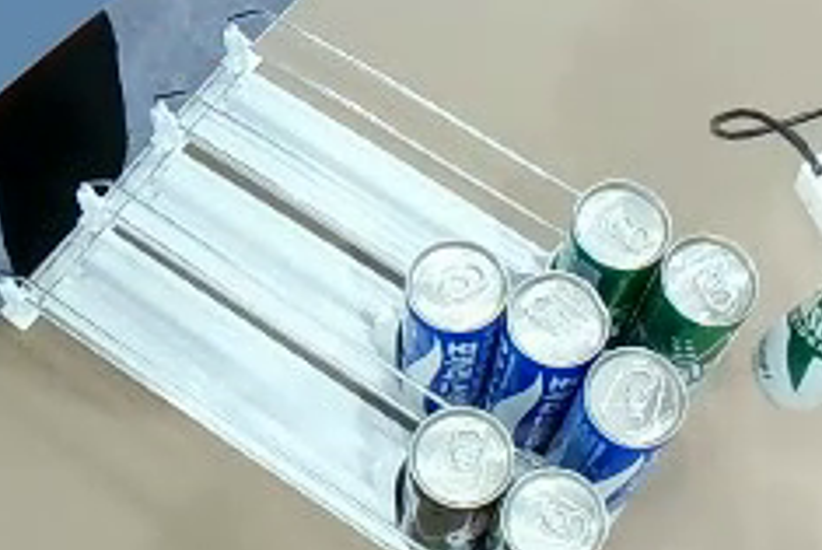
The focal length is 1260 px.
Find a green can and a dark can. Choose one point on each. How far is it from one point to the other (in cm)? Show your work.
Green can: at (694, 313), depth ≈ 60.1 cm
Dark can: at (459, 446), depth ≈ 60.5 cm
Difference in the image plane ≈ 13.6 cm
Depth difference = 60.5 - 60.1 = 0.4 cm
Total distance = √(difference in the image plane² + depth difference²) = √(13.6² + 0.4²) = 13.6 cm
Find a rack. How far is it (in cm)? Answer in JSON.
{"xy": [236, 271], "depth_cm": 77.4}
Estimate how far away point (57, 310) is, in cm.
77.1
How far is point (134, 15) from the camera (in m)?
1.948
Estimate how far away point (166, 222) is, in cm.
78.8
